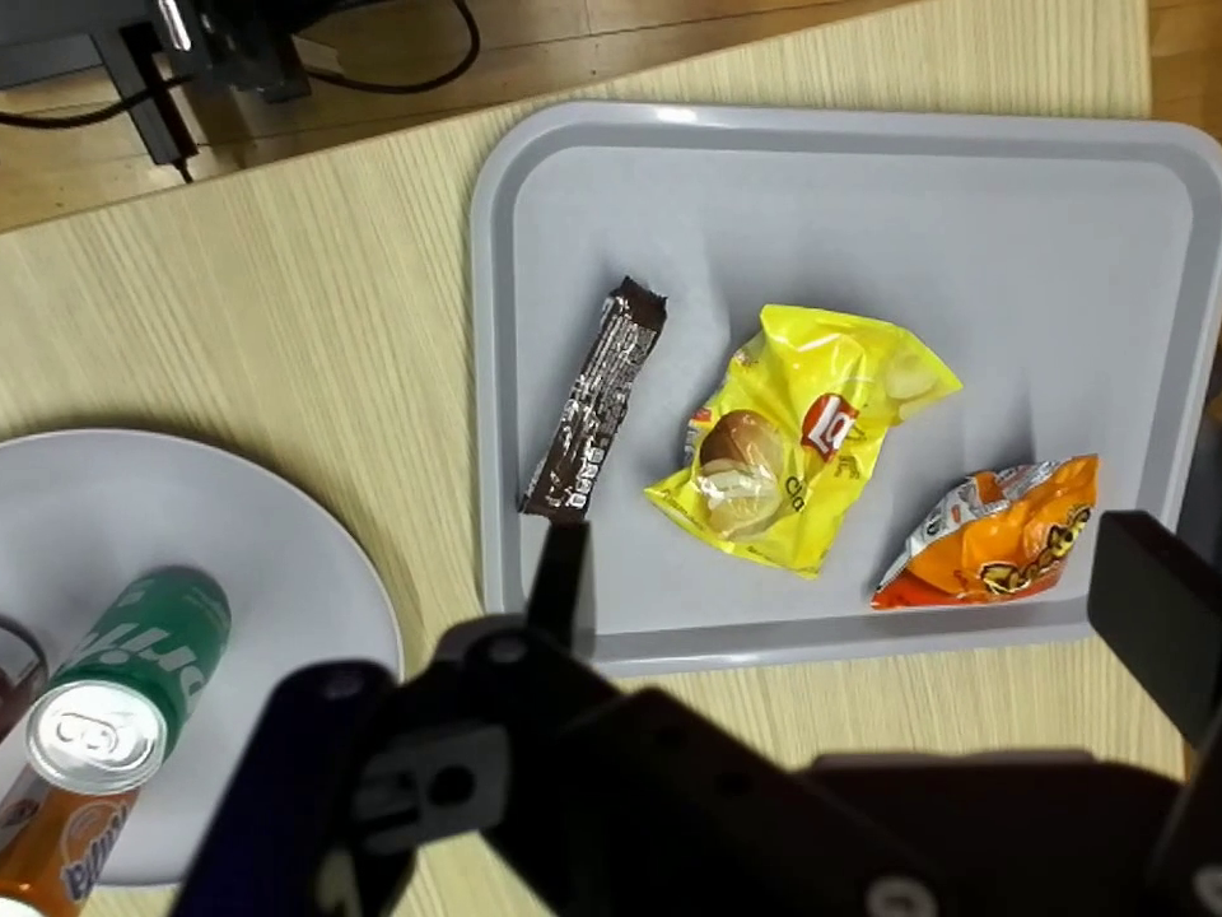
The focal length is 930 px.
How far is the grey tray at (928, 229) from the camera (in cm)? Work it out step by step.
True size ≈ 30.3 cm
Edges: (839, 659), (859, 113)
Size in the image = √((859 − 839)² + (659 − 113)²) = 546 px
Depth = focal length × true size / size in the image = 930 × 30.3 / 546 = 51.6 cm
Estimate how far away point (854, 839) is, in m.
0.074
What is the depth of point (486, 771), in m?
0.105
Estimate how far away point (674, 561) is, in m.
0.525
